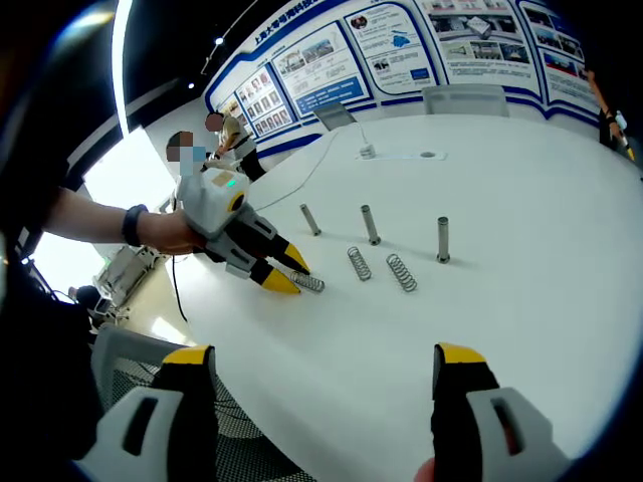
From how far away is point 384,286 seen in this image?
0.23 metres

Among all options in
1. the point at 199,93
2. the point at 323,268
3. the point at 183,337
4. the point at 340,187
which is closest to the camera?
the point at 323,268

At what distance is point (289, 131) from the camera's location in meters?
2.88

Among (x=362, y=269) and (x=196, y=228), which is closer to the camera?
(x=196, y=228)

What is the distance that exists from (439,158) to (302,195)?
1.147 ft

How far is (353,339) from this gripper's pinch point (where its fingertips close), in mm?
82

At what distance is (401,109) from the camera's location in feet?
5.81

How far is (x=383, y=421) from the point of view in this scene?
0.416ft

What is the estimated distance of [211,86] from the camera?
290.5cm

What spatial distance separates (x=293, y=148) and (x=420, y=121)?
2780mm

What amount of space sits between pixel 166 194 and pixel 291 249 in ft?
14.39

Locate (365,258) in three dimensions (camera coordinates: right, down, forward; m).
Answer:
(0.052, 0.013, 0.278)

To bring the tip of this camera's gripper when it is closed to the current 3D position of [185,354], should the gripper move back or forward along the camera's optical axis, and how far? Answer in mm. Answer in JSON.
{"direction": "back", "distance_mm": 43}

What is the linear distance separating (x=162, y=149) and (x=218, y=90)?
1633mm

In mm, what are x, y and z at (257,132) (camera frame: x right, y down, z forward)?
(-1228, -2114, 3268)

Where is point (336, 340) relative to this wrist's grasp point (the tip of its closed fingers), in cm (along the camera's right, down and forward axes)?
(0.7, 3.3, 7.9)

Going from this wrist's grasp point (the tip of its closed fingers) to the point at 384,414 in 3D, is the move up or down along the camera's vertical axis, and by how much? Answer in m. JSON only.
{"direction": "down", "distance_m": 0.075}

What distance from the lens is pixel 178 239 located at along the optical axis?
0.22m

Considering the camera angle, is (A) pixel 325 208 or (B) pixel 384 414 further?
(A) pixel 325 208

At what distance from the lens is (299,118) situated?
260.9 centimetres

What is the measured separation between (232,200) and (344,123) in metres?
2.13

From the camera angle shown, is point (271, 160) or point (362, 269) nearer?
point (362, 269)

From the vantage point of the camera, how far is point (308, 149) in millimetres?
927

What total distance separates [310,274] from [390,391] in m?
0.19

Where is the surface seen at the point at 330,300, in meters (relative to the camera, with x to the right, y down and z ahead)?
(0.005, 0.062, 0.248)

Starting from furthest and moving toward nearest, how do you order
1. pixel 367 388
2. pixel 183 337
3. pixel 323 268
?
pixel 183 337
pixel 323 268
pixel 367 388

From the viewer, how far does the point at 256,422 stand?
15.5cm
